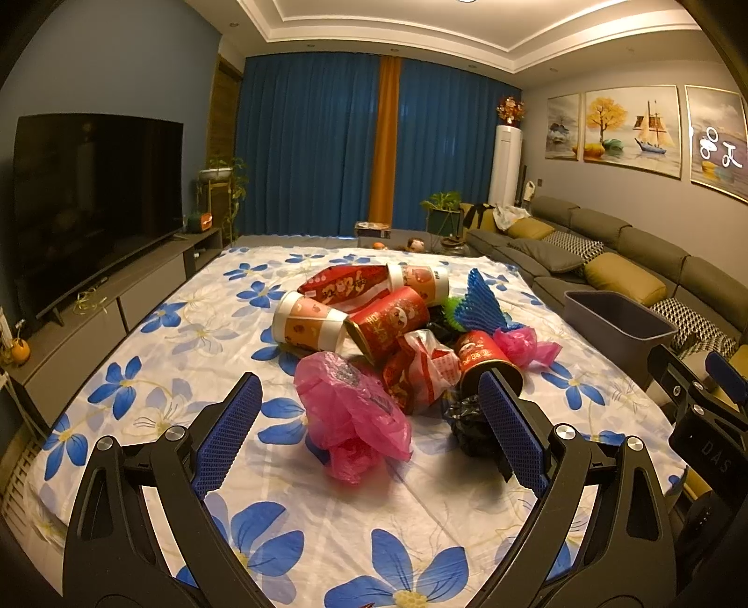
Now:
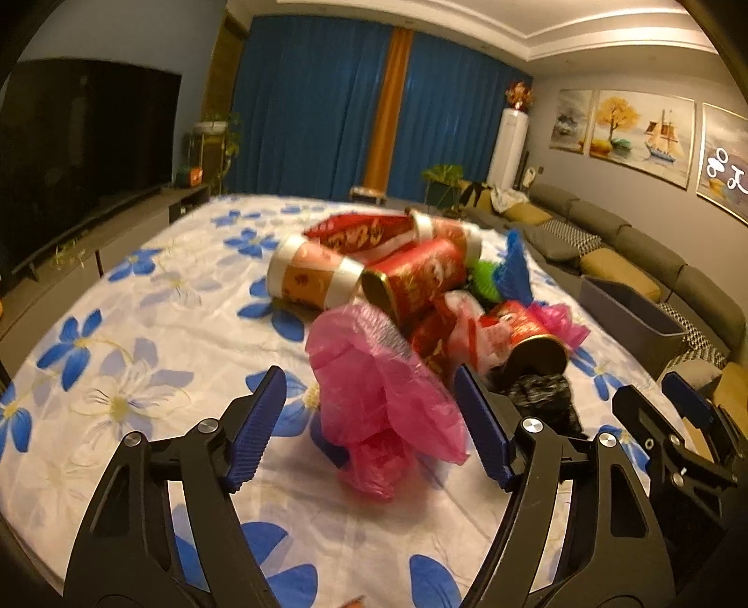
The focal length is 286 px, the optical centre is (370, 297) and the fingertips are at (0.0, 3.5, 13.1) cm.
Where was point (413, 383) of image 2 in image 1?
[361, 402]
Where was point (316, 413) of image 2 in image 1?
[308, 427]
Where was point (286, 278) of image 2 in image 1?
[287, 328]
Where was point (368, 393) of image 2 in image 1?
[337, 411]
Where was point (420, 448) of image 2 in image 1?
[377, 449]
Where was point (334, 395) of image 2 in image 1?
[314, 413]
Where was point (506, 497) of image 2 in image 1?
[457, 491]
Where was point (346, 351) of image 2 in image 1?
[318, 383]
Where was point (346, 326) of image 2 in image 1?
[316, 366]
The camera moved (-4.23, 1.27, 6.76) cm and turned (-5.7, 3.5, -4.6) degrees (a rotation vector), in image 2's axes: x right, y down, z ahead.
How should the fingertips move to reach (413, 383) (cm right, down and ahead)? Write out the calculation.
Match in image 1: (361, 402)
Lens distortion: small
Corrected for the turn = (361, 402) rotated by (5.7, -3.5, 4.6) degrees = (337, 369)
Shift in x = 337 - 413 = -76 px
Pixels from centre = 337 - 370 = -33 px
Depth = (focal length × move right - pixels from centre × move ahead) / shift = (286 × (-4.23) - (-33) × 6.76) / (-76) = (-1209.78 - (-223.08)) / (-76) = -986.7 / (-76) = 13.0 cm
Right of the camera ≈ 2.0 cm
Down from the camera ≈ 4.1 cm
From the fingertips = (right, down, depth) - fingertips = (2.0, 4.1, 13.0) - (0.0, 3.5, 13.1) = (2.0, 0.6, -0.1) cm
Between the fingers? maybe
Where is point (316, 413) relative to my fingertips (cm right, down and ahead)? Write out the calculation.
Match in image 1: (308, 427)
Lens distortion: too large to triangulate
Estimated depth ≈ 18.1 cm
Right of the camera ≈ -3.7 cm
Down from the camera ≈ 7.9 cm
From the fingertips = (right, down, depth) - fingertips = (-3.7, 7.9, 18.1) - (0.0, 3.5, 13.1) = (-3.7, 4.4, 5.0) cm
Between the fingers? no
